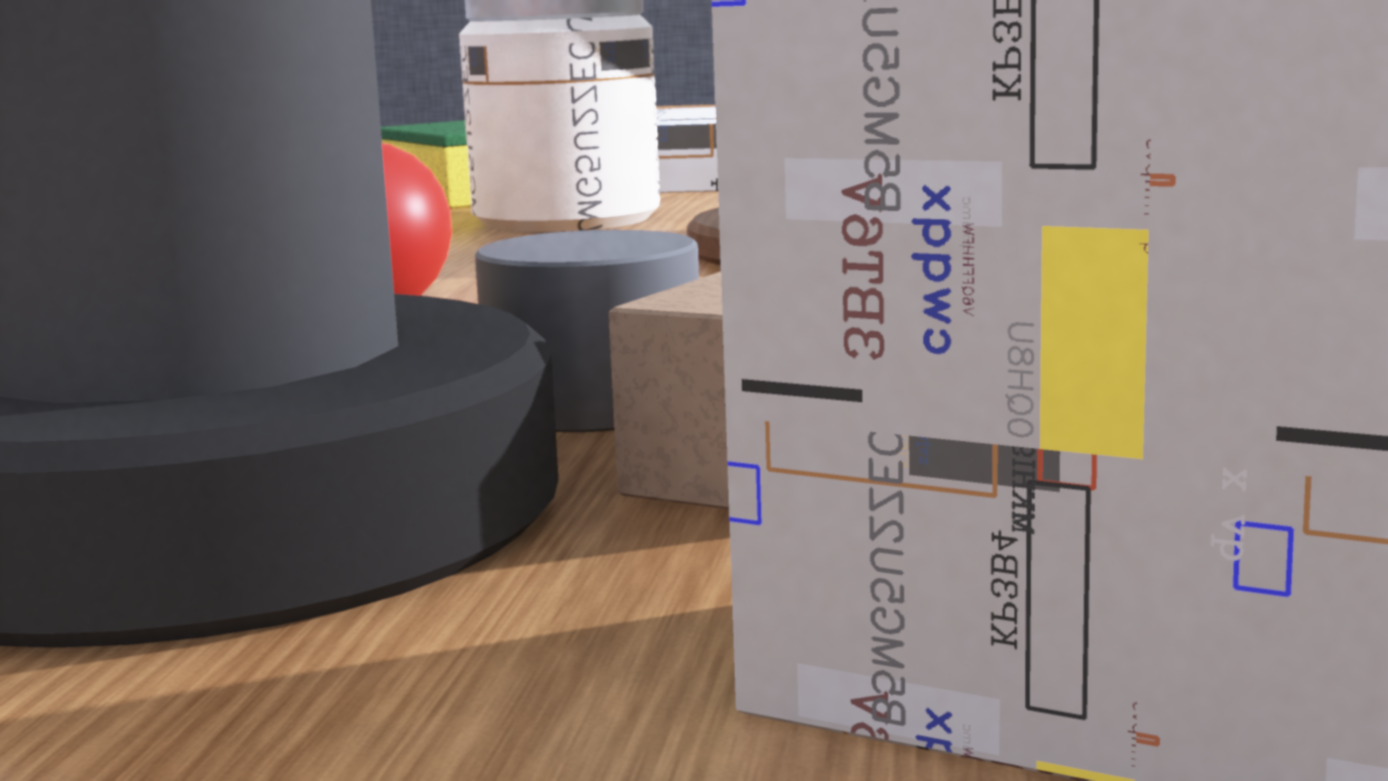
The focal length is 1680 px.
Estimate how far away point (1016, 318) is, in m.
0.206
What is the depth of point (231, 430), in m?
0.272
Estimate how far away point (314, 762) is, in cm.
23.0
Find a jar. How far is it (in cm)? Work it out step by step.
Position in the image: (559, 114)
Edges: (465, 118), (655, 110)
Apparent span = √((655 - 465)² + (118 - 110)²) = 190 px
Actual span ≈ 8.5 cm
Depth = focal length · actual span / apparent span = 1680 · 8.5 / 190 = 75.2 cm
